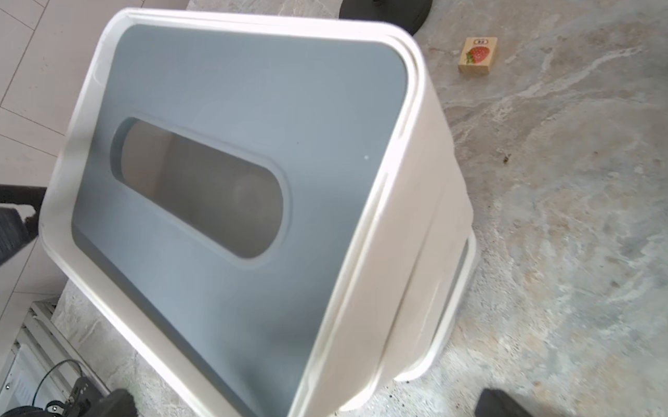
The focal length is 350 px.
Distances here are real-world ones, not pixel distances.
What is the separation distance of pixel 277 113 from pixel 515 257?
277 mm

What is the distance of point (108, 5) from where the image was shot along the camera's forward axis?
0.58 metres

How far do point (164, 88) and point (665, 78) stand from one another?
387mm

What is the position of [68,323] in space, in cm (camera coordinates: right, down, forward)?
(-45.3, 18.3, 56.2)

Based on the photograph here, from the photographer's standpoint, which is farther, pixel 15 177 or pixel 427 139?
pixel 15 177

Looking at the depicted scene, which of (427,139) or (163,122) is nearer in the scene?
(427,139)

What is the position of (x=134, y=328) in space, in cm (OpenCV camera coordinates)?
(-8.2, 4.6, 13.8)

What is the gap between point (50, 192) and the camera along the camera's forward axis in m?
0.18

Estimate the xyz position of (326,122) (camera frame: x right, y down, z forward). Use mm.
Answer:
(-3, -26, 114)

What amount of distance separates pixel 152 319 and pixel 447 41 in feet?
1.30

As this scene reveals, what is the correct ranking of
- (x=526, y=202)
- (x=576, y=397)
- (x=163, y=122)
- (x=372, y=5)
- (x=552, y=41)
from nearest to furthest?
(x=163, y=122) → (x=576, y=397) → (x=526, y=202) → (x=552, y=41) → (x=372, y=5)

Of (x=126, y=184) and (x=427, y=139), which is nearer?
(x=427, y=139)

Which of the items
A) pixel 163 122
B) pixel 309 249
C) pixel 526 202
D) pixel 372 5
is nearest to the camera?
pixel 309 249

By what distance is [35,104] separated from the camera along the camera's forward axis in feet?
1.76

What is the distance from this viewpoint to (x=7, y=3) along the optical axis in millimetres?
476

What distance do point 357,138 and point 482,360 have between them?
0.908 ft

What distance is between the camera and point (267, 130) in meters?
0.12

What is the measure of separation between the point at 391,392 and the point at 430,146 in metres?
0.28

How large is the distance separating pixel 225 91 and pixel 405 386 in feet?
0.98

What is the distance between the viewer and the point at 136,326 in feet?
0.45

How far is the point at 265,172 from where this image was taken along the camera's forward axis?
0.432ft

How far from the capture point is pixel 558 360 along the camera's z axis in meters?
0.29

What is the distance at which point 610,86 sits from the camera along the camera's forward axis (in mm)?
326
